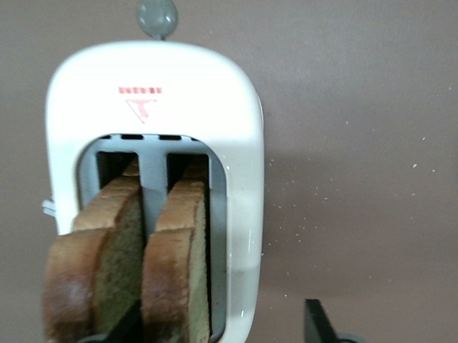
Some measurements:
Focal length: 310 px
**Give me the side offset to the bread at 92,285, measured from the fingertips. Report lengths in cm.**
5 centimetres to the left

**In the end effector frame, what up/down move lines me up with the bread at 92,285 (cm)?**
3 centimetres up

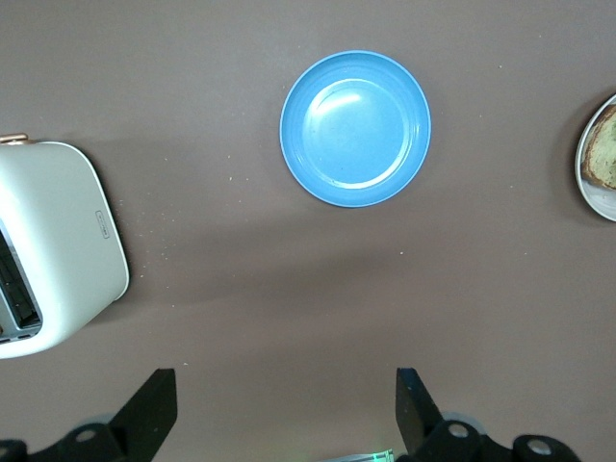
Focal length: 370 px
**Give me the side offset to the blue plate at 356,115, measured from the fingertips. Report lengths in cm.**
7 centimetres to the right

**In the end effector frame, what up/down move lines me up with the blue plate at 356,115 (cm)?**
19 centimetres up

